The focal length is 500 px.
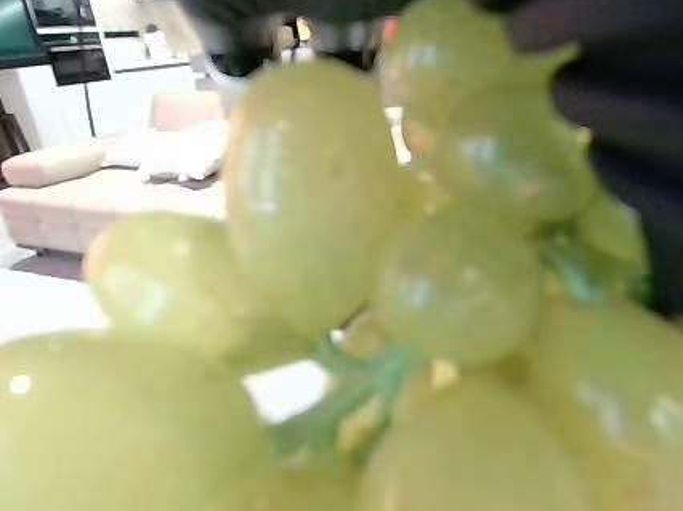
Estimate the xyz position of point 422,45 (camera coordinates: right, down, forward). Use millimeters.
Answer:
(11, -27, 64)

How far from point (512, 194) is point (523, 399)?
0.025 meters

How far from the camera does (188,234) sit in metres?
0.065

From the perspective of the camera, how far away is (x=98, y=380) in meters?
0.054

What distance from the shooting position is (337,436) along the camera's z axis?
0.204ft

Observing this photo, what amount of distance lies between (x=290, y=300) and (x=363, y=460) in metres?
0.021

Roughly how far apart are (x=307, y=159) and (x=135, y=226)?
0.106ft

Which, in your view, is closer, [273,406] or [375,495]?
[375,495]

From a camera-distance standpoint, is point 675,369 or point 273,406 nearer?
point 675,369

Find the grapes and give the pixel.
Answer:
[351, 346]

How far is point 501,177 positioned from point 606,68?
1.7 centimetres

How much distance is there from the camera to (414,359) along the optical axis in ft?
0.200

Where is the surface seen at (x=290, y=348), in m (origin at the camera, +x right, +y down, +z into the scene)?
(-0.006, 0.011, 0.062)

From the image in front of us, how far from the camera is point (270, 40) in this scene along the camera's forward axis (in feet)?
0.234

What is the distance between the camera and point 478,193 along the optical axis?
0.061 meters

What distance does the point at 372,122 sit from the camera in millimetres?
60

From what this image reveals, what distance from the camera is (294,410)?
0.076 meters
